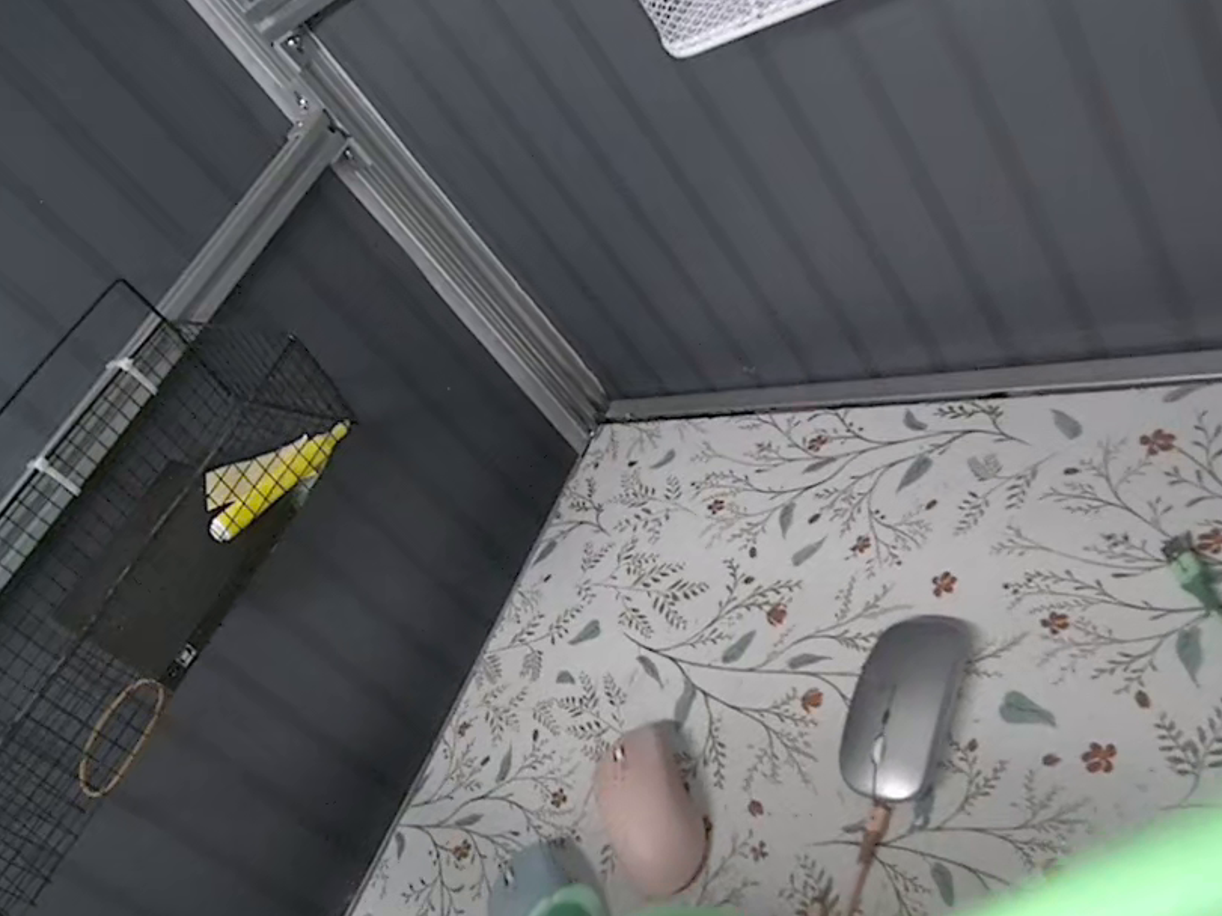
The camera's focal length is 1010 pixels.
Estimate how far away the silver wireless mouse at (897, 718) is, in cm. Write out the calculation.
Physical span: about 11.0 cm
Opposite edges: (874, 799), (928, 617)
Apparent span = sqrt((928 - 874)^2 + (799 - 617)^2) = 190 px
Distance = focal length * physical span / apparent span = 1010 * 11.0 / 190 = 58.5 cm
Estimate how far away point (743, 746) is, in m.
0.67
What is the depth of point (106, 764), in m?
0.63
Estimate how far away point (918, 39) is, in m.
0.57
